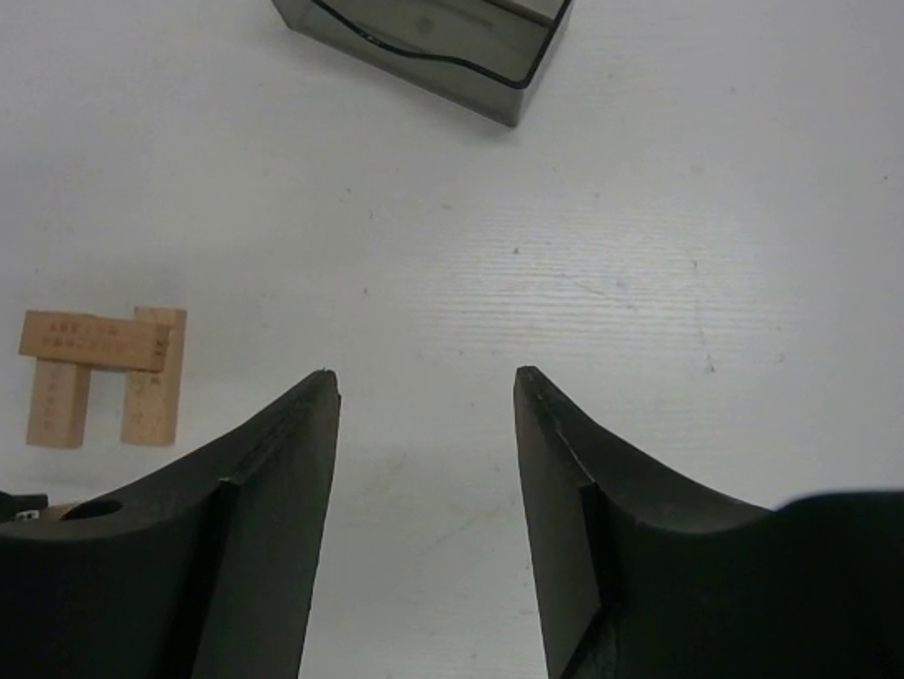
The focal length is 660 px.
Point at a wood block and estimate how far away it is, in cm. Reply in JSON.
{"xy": [153, 393], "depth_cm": 35.3}
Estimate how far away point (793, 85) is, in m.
0.368
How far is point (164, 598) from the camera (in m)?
0.060
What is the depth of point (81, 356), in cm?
34.3
